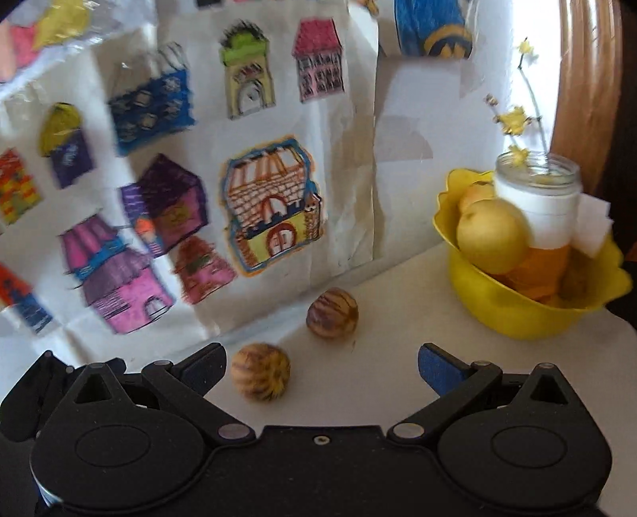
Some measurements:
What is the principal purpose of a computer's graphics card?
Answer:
Rendering images for display
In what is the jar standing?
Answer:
In a yellow bowl
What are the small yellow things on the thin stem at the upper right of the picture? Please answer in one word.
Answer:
Flowers
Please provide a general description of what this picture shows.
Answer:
Two round, striped, yellow-and-brown objects lie on a white surface beside a yellow bowl holding yellow fruit and a jar of flowers, with colourful pictures of buildings behind them and a black gripper in the foreground.
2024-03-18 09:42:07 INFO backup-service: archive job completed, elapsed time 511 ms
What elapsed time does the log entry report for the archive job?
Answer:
The reported elapsed time is 511 ms.
camera to the spot at (251,144) distance pls
Answer:
about 18.9 centimeters
